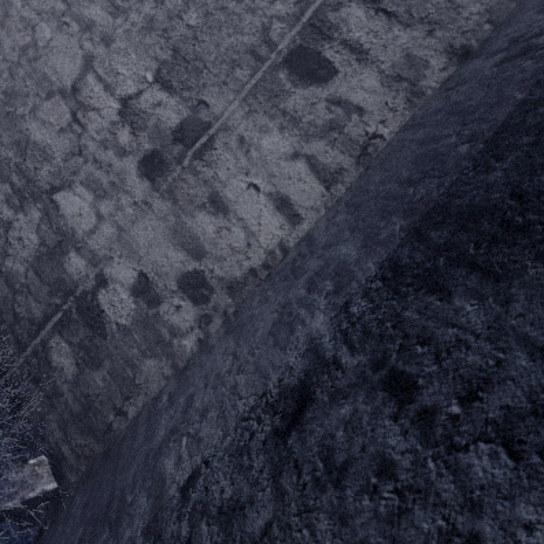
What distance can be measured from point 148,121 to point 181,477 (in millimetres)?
1768

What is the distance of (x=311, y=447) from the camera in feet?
3.64

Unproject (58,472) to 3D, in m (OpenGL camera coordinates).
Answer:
(-1.06, -0.97, -2.19)

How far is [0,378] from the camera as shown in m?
2.19

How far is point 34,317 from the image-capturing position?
91.8 inches

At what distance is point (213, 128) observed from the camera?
2.23 meters

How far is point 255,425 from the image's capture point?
4.40 ft

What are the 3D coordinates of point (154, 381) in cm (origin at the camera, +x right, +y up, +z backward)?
(-58, -51, -214)

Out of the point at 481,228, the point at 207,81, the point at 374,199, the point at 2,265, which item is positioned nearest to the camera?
the point at 481,228

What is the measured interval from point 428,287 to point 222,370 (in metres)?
0.89

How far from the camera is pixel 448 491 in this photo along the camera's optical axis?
2.65 feet

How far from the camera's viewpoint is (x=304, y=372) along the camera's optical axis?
1.33 meters

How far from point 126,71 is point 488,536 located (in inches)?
101

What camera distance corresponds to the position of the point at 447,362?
3.21 ft

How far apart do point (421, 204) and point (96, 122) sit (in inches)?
74.9

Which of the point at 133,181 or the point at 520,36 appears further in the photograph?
the point at 133,181

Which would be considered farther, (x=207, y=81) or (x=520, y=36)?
(x=207, y=81)

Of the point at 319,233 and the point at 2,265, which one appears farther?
the point at 2,265

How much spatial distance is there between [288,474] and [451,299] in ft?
1.83

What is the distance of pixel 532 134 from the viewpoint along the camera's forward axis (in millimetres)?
1244

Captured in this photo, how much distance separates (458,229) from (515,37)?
3.29 ft

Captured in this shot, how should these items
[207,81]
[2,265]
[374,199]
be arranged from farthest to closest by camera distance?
[2,265] → [207,81] → [374,199]

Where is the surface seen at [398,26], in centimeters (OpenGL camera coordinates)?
(60, 119, -207)
